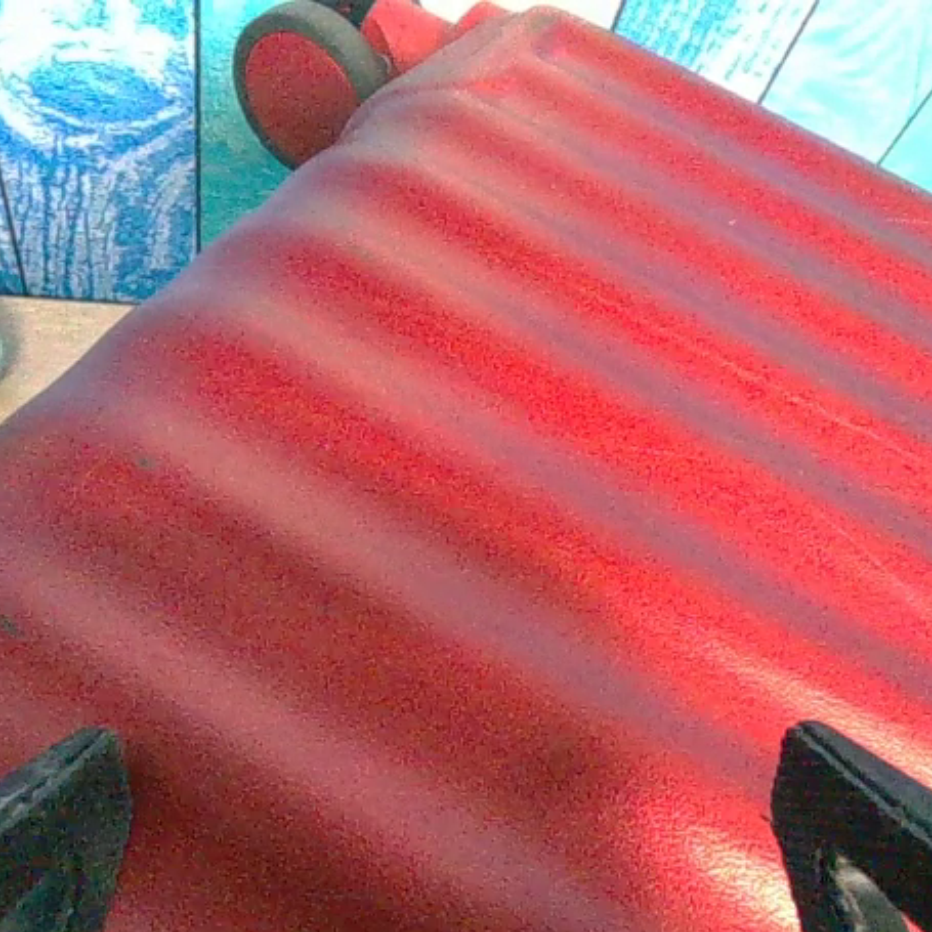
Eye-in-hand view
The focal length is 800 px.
If the robot pushed the luggage located at 566,472 sideways toward the small wheel located at 310,78, would it push to the left or right, as seen by the camera? -> left
If someone meant to list the small wheel located at 310,78 and the luggage located at 566,472 from right to left but mistakenly went left to right, which would they name first, the small wheel located at 310,78 or the luggage located at 566,472? -> the small wheel
